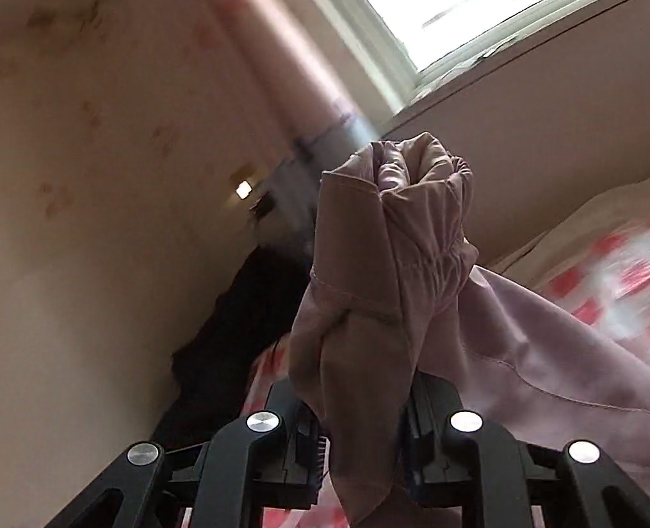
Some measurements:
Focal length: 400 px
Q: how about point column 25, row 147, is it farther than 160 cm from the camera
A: No.
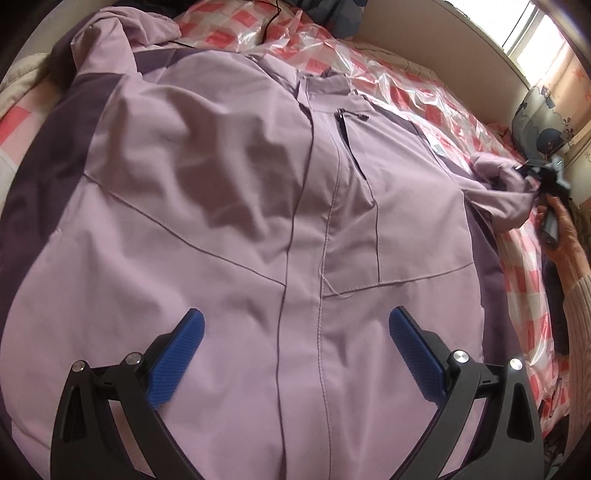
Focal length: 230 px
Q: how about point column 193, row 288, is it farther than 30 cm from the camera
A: No.
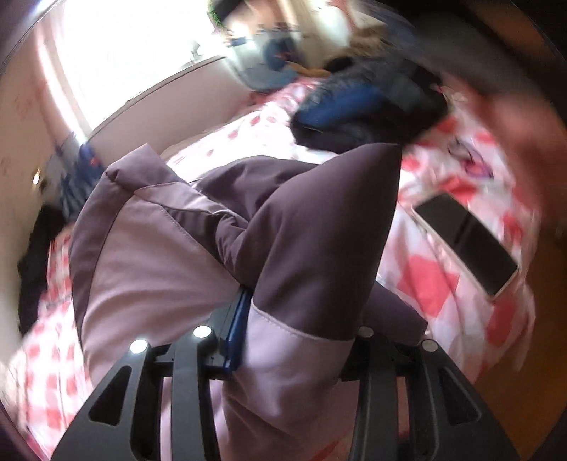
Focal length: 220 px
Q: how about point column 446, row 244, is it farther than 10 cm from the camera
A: Yes.
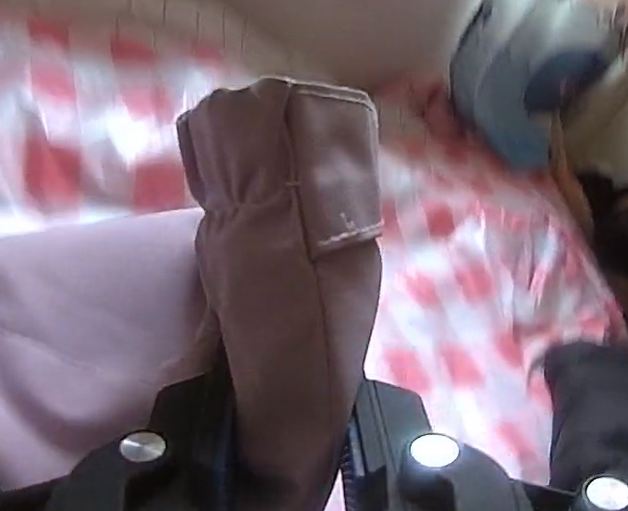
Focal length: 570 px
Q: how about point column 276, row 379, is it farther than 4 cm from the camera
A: Yes.
